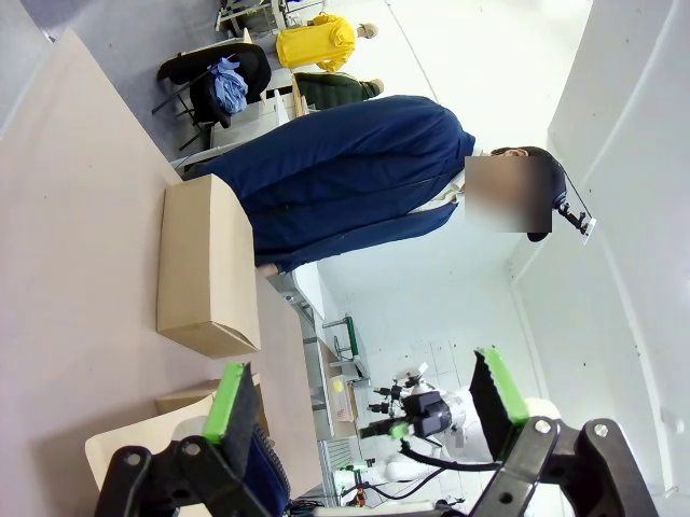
depth to the point at [484, 299]	393 cm
farthest of the point at [457, 376] and the point at [366, 291]	the point at [366, 291]
sensor-to-point at [58, 457] distance	25 cm
z offset the point at [311, 59] from the point at [141, 133]	228 cm
depth of the point at [659, 198]	185 cm
Distance (the point at [141, 133], the point at [366, 291])	380 cm
real distance the point at [457, 376] to the point at [484, 299]	88 cm
